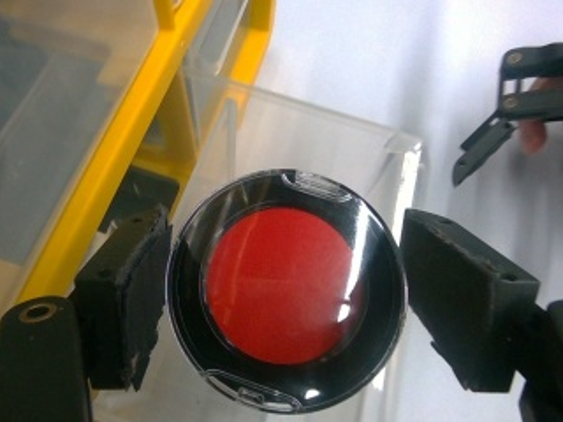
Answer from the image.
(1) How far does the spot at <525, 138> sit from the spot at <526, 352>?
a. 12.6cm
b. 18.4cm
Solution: b. 18.4cm
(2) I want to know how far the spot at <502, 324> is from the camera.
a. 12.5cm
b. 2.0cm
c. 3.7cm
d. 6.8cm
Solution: d. 6.8cm
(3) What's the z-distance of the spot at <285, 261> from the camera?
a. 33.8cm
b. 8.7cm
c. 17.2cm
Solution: b. 8.7cm
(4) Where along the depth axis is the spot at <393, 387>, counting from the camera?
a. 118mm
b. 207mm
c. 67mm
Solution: b. 207mm
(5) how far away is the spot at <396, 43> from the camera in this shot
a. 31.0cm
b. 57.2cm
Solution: a. 31.0cm
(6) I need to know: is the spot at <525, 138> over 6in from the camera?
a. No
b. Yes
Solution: b. Yes
